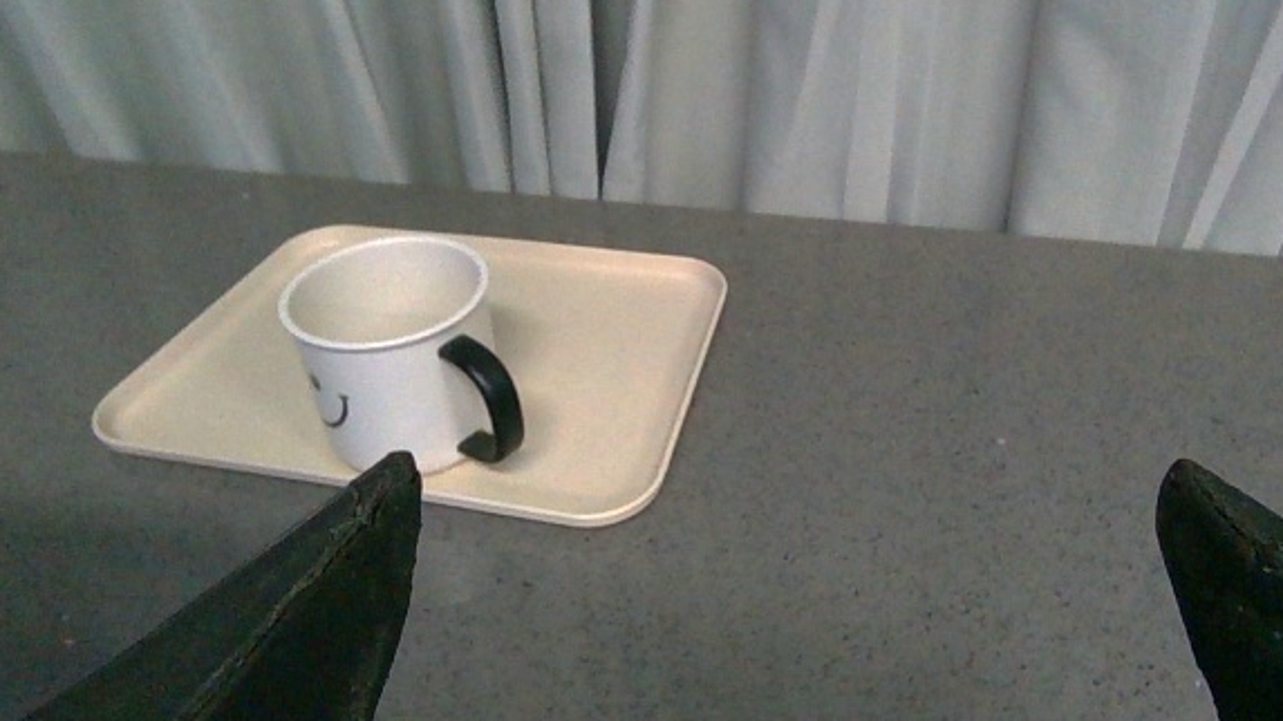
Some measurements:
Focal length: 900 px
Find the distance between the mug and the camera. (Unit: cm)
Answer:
45.3
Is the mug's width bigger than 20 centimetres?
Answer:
No.
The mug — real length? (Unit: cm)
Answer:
11.8
